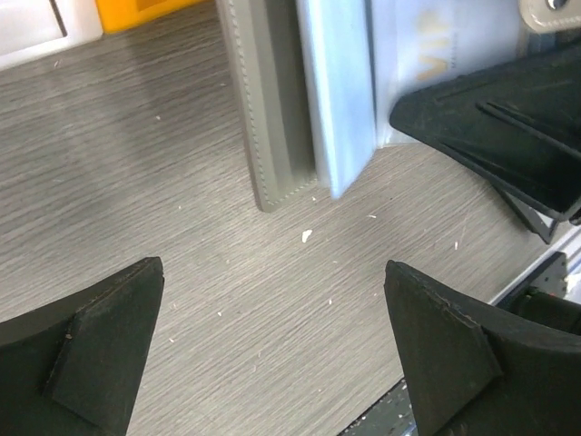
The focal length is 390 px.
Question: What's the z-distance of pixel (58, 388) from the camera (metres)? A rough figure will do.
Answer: Looks like 0.08 metres.

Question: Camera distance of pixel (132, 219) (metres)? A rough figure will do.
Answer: Its depth is about 0.22 metres.

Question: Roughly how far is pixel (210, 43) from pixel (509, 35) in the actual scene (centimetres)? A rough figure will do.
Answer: Around 15 centimetres.

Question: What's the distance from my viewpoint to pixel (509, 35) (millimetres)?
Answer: 146 millimetres.

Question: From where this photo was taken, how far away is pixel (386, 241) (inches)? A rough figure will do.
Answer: Looks like 13 inches.

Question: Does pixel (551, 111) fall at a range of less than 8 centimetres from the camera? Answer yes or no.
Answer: No.

